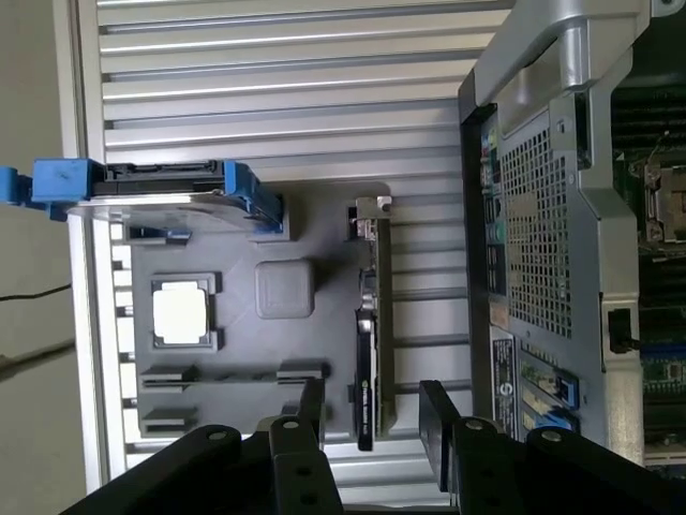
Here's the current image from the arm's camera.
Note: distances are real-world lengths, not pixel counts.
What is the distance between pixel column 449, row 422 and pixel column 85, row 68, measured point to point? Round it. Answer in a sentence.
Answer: Measured point to point, pixel column 449, row 422 and pixel column 85, row 68 are 40 cm apart.
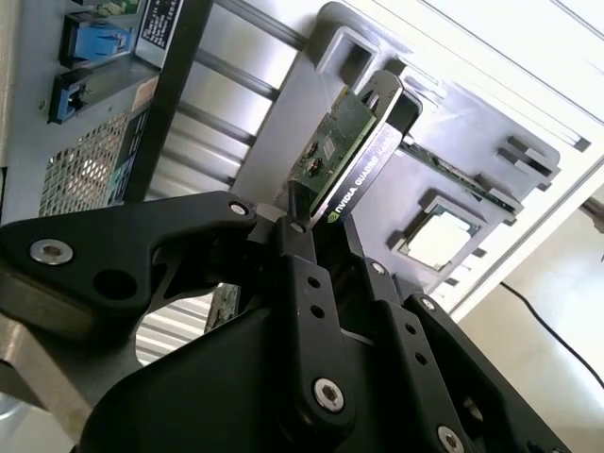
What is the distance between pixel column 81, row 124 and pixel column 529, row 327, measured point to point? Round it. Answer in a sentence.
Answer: Measured point to point, pixel column 81, row 124 and pixel column 529, row 327 are 187 cm apart.
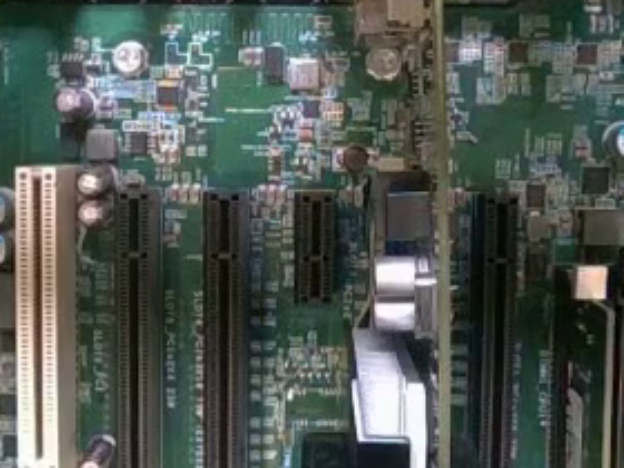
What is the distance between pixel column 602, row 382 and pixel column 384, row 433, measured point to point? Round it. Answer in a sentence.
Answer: Measured point to point, pixel column 602, row 382 and pixel column 384, row 433 are 9 cm apart.
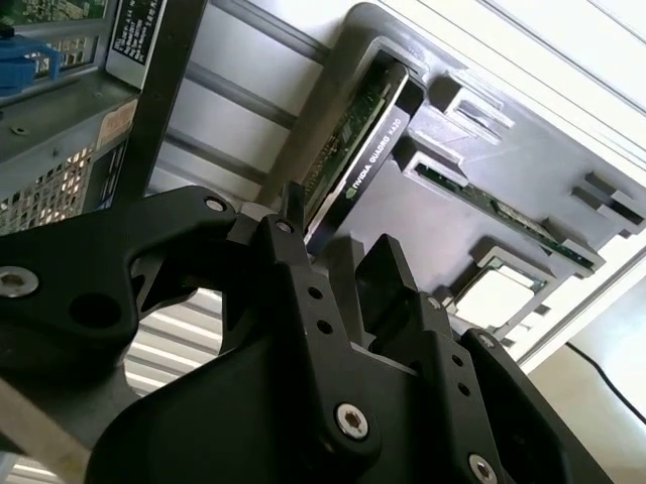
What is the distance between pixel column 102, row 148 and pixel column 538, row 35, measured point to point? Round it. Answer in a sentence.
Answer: Measured point to point, pixel column 102, row 148 and pixel column 538, row 35 are 22 cm apart.
